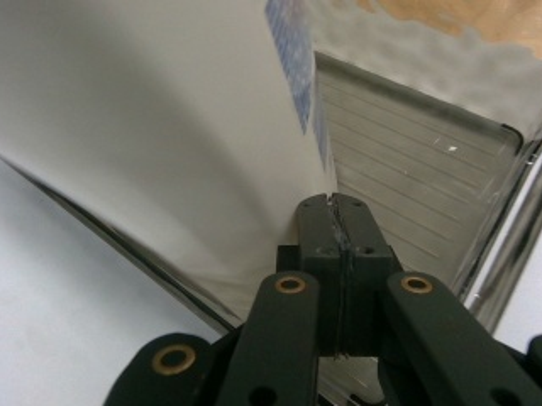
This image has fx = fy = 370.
the spot at pixel [361, 26] z-depth (centimetres) = 18.5
spatial distance the spot at pixel [432, 151] to the spot at pixel [385, 56] (centimetres) = 5.7
the spot at pixel [515, 315]/the spot at pixel [385, 56] farther from lens = spot at pixel [385, 56]
the spot at pixel [361, 26] distance from the spot at pixel [82, 383] (centimetres) = 21.3
the spot at pixel [486, 205] depth estimate (centimetres) = 16.1
lens-to-spot at pixel [365, 307] distance (centimetres) = 7.6
viewer distance to the spot at pixel [82, 383] (centimetres) = 16.4
the spot at pixel [432, 151] depth (centimetres) = 17.8
